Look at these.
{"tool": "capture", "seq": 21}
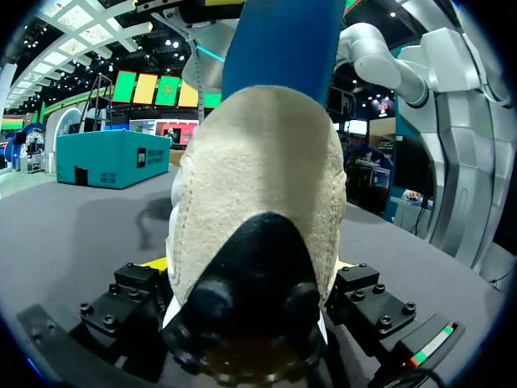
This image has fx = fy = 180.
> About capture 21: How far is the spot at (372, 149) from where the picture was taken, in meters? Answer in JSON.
{"result_m": 3.72}
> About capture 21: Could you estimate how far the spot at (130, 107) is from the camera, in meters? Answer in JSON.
{"result_m": 3.86}
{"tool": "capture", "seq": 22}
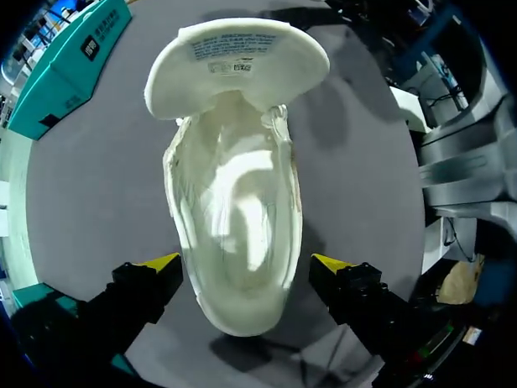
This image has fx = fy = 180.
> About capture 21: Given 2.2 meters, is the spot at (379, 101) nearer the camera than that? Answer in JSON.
{"result": false}
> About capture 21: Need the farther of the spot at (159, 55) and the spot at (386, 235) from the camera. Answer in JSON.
{"result": "spot at (159, 55)"}
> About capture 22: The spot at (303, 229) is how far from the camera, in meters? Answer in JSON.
{"result_m": 0.20}
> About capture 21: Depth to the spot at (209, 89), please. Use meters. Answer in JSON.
{"result_m": 0.29}
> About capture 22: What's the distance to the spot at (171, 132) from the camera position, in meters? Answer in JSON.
{"result_m": 0.20}
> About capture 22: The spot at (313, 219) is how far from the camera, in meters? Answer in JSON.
{"result_m": 0.21}
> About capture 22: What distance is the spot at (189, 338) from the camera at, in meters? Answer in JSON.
{"result_m": 0.18}
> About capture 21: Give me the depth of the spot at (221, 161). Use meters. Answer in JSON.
{"result_m": 0.06}
